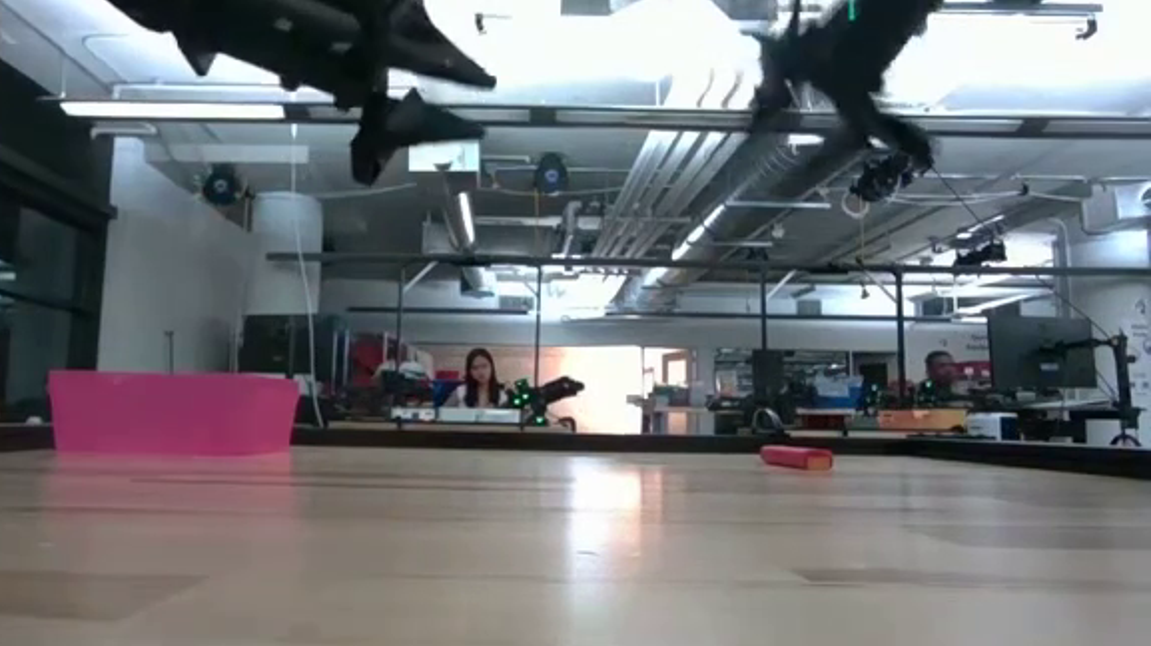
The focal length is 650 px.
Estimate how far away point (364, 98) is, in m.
0.46
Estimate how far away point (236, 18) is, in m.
0.43
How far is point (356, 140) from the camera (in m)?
0.49
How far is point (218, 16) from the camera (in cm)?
43.4
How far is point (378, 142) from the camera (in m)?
0.48
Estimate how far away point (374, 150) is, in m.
0.51
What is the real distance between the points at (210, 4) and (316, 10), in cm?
7.1
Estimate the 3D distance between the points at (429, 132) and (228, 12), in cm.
15.0
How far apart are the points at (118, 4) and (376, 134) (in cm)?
19.7
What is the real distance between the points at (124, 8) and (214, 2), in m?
0.08
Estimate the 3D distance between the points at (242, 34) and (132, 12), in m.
0.09
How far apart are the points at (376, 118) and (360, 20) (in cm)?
6.7
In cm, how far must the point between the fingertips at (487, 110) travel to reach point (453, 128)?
2.9
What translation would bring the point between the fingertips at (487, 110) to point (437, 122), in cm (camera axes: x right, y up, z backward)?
-3.6, -0.2, -1.7
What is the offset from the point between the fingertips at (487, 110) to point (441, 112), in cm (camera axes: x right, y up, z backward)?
-3.4, 0.7, -2.3
